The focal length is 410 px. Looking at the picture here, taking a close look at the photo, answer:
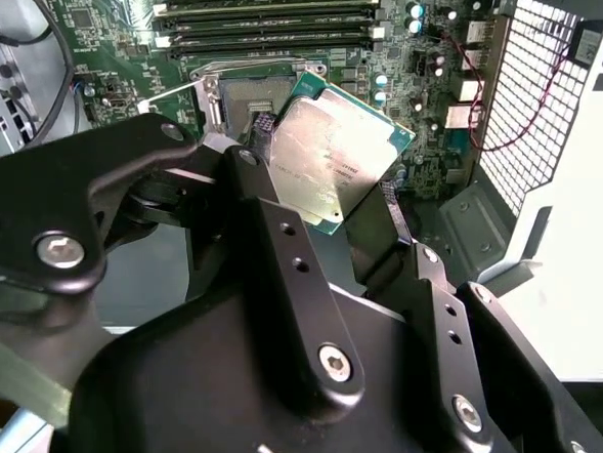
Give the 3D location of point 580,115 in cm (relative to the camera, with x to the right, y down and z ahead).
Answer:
(11.4, -4.5, 16.7)

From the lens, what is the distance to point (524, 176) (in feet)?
0.765

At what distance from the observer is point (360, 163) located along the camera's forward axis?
154mm

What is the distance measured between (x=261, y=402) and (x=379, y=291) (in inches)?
2.83

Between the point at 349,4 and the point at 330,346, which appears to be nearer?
the point at 330,346

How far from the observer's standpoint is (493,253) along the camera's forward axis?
0.806 feet

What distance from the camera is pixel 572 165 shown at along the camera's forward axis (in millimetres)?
179

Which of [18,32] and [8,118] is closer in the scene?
[8,118]

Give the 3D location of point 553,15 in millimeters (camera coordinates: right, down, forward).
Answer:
(125, -105, 203)

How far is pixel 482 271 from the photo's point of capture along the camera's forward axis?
0.789 ft

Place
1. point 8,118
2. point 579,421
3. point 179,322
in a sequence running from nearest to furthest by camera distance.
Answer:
point 179,322 < point 579,421 < point 8,118

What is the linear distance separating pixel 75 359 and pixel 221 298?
26 millimetres

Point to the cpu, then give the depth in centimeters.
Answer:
(340, 151), 15.0 centimeters

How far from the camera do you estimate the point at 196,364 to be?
6.3 cm

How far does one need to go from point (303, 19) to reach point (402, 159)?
0.449ft

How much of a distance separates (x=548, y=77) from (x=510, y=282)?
110 mm

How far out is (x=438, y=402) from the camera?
0.072m

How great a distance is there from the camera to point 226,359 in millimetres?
66
